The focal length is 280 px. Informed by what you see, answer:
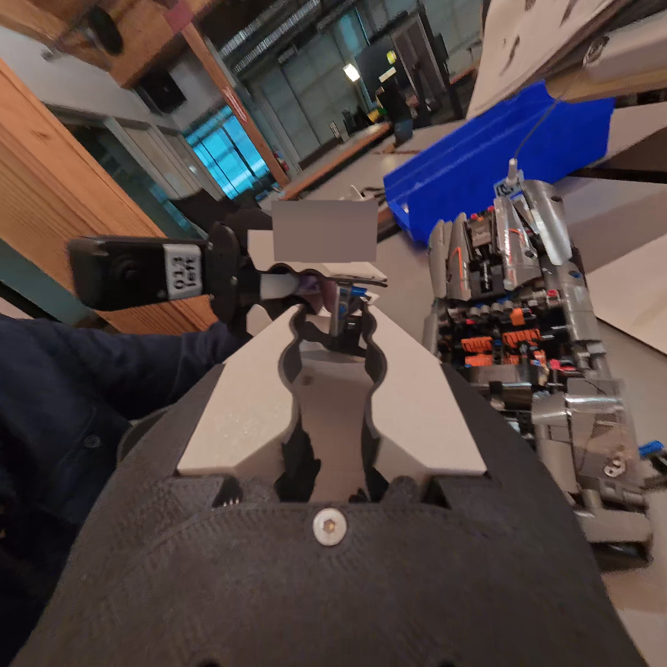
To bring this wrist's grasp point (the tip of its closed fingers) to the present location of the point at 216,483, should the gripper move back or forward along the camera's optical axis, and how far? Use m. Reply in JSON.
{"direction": "back", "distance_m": 0.093}

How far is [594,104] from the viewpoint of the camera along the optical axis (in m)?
0.355

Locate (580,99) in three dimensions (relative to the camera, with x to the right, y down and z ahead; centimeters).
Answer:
(17.1, -16.2, 19.4)

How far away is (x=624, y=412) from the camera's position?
14.4 cm

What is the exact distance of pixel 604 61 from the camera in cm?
15.7

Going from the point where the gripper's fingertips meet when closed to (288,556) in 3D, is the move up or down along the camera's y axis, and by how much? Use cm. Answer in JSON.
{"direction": "down", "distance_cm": 5.1}

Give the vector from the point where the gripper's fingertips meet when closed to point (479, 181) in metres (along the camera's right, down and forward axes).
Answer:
(0.212, -0.206, 0.254)

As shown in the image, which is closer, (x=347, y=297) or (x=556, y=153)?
(x=347, y=297)

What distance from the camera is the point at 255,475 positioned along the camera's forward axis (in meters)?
0.065

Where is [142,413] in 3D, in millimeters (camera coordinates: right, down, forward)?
(-265, 111, 389)

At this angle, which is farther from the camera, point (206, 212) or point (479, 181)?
point (206, 212)

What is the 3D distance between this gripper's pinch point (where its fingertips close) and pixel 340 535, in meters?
0.113

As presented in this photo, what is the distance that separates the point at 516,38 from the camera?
0.804ft

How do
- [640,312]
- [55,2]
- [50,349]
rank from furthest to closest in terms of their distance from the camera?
[55,2] → [50,349] → [640,312]

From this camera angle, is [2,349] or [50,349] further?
[50,349]

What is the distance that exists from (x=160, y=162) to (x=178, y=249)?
16.713 feet

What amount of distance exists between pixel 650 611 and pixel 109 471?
419 millimetres

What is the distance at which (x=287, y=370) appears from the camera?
0.097 metres

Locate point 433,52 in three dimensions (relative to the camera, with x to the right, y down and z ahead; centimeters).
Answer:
(43.1, -120.8, 120.2)

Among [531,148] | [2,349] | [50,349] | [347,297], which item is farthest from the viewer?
[531,148]

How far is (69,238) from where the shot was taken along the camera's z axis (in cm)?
53.5

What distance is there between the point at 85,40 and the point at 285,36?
2.964 metres

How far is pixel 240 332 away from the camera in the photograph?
21.5 centimetres

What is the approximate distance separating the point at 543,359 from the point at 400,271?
0.297 meters

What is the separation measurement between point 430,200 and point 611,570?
422 mm

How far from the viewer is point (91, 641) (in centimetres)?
3.8
